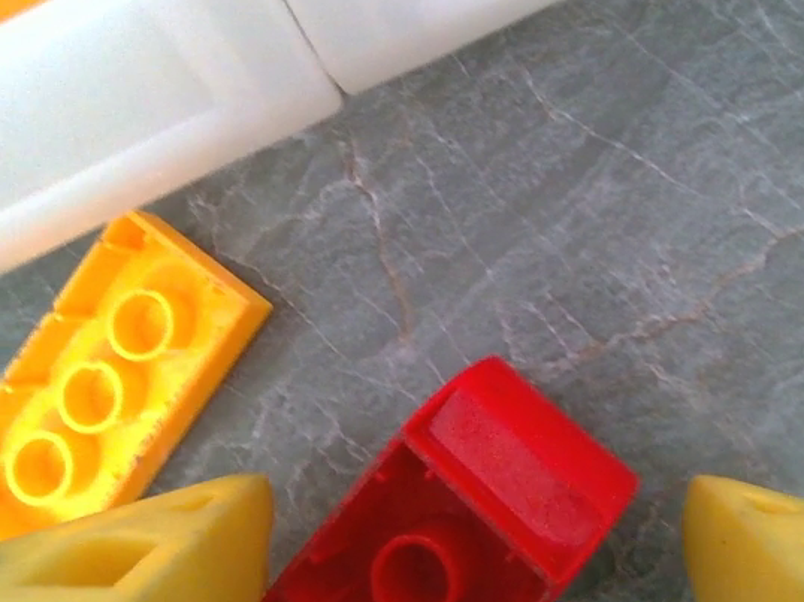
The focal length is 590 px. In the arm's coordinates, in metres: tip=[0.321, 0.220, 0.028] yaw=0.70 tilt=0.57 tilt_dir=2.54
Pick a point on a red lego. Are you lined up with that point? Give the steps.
Red lego: pixel (483, 507)
Spot straight below the gripper: (480, 504)
Offset right in the image ≈ 0.003 m
Offset up in the image ≈ 0.004 m
Image right, in the arm's axes = (cos(yaw), sin(yaw)) = (cos(0.70), sin(0.70)) = (0.765, 0.644)
Image up, in the arm's axes = (-sin(yaw), cos(yaw)) = (-0.644, 0.765)
Move = offset right × image right + offset up × image up = 0.003 × (0.765, 0.644) + 0.004 × (-0.644, 0.765) = (0.000, 0.005) m
Target = tip + move = (0.321, 0.220) + (0.000, 0.005) = (0.321, 0.225) m
Length of the move = √(0.000² + 0.005²) = 0.005 m
Lined up (within 0.02 m)? 0.005 < 0.02, so yes
